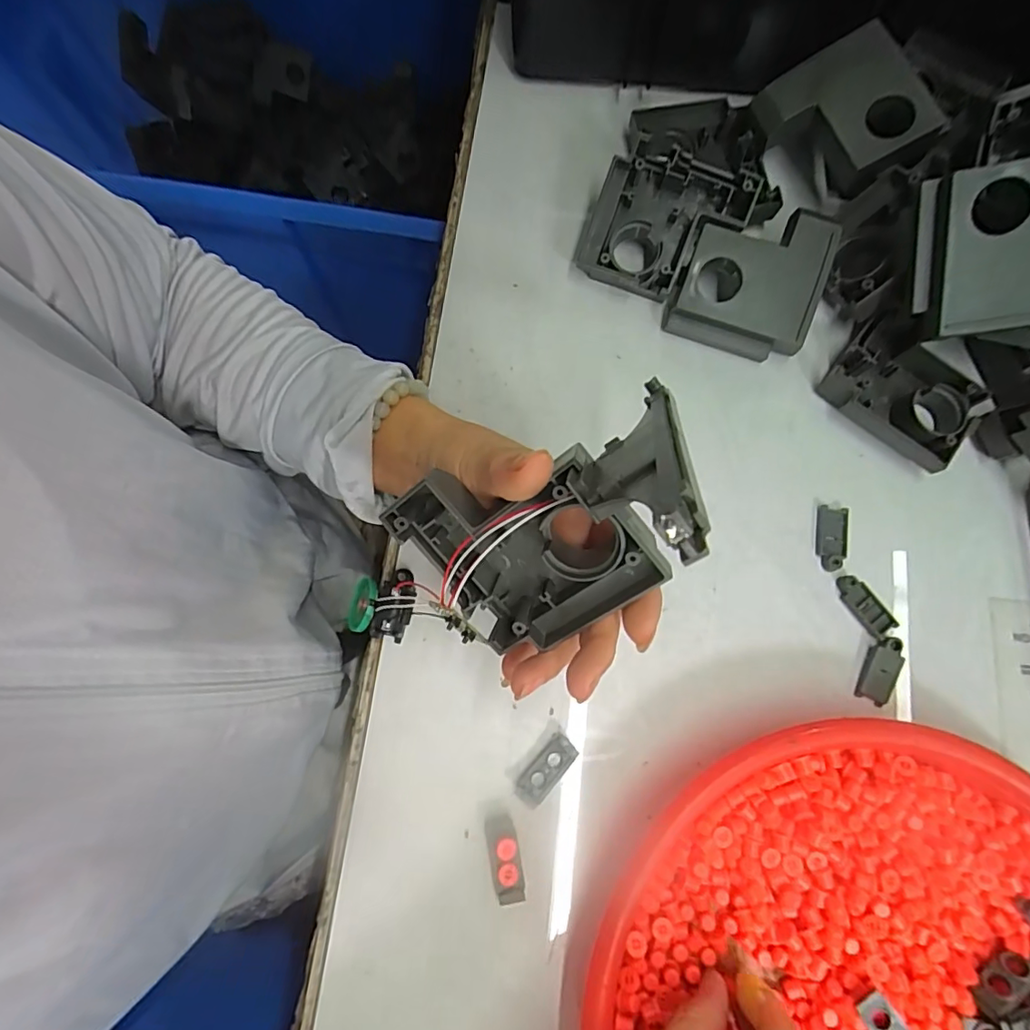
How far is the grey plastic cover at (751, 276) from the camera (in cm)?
30.2
